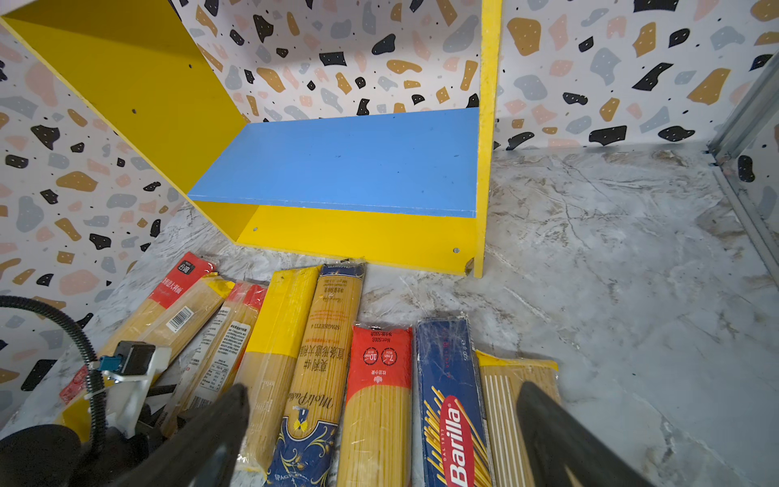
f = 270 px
The blue Barilla pack at (x=455, y=450) is the target. How far do I shift sideways and vertically to align? Answer in a sentence.
To line the gripper up with the blue Barilla pack at (x=455, y=450), it should move 7.4 centimetres to the right and 21.0 centimetres down.
how far forward along the gripper's pointing direction is the blue Barilla pack at (x=455, y=450) relative to the finger tips
Answer in a sentence.
Looking down the gripper's axis, the fingertips are behind the blue Barilla pack at (x=455, y=450) by 9.2 centimetres.
